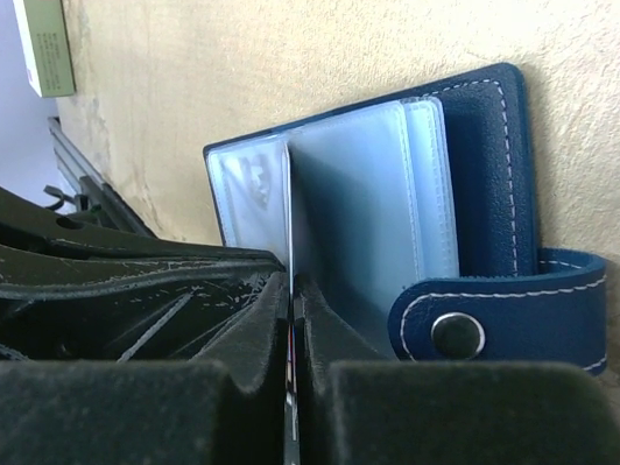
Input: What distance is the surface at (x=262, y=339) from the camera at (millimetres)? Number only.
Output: 89
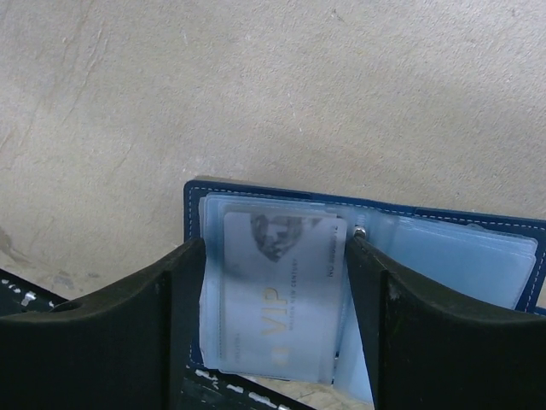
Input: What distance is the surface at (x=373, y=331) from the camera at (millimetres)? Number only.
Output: 110
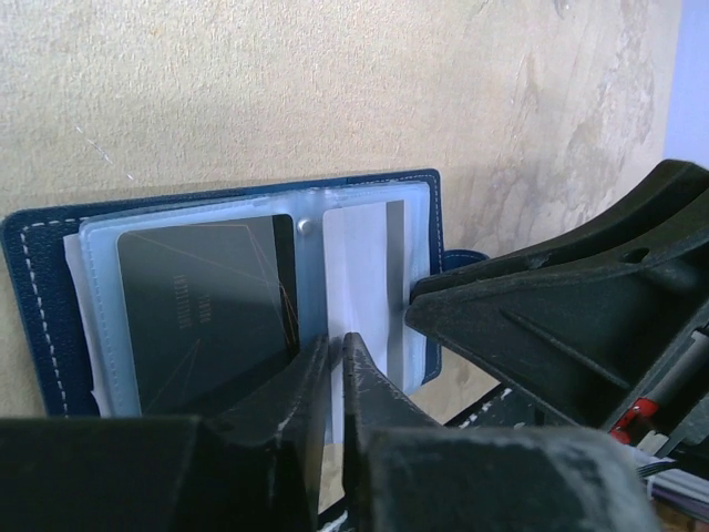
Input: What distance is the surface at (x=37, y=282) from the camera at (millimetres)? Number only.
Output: 94
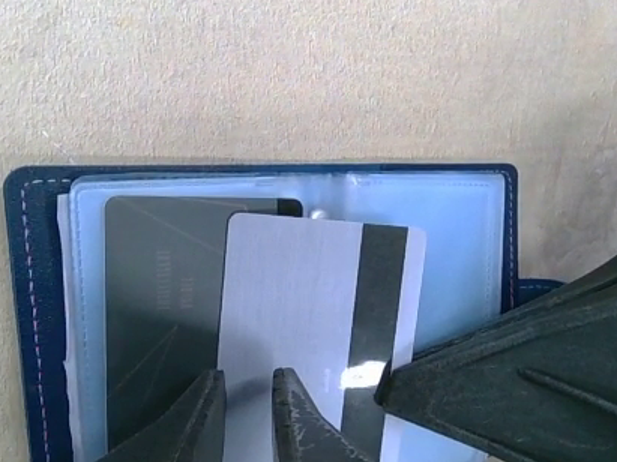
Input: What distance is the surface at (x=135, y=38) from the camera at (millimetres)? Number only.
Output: 142
